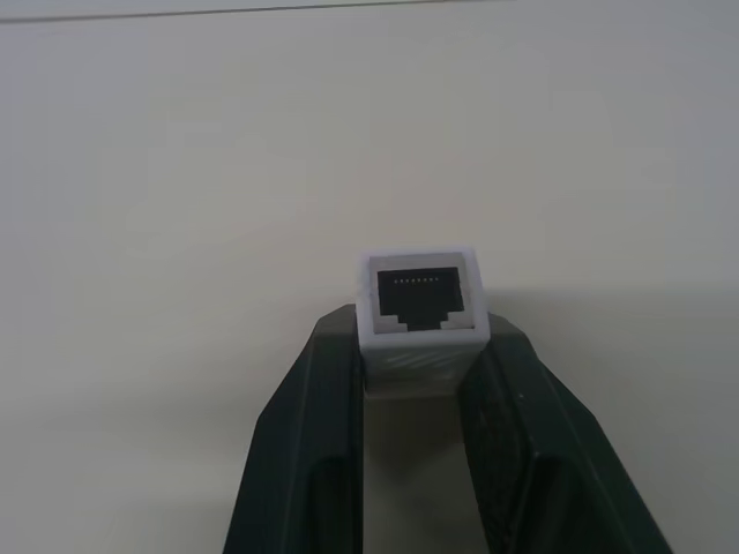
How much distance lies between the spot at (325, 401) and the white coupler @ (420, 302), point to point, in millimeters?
22 mm.

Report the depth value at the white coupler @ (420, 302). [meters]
0.074 m.

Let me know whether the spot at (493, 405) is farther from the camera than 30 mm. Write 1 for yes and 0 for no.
1

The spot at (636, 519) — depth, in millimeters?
54 mm.

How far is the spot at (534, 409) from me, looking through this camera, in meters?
0.062 m.

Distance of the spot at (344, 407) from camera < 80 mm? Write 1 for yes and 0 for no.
1

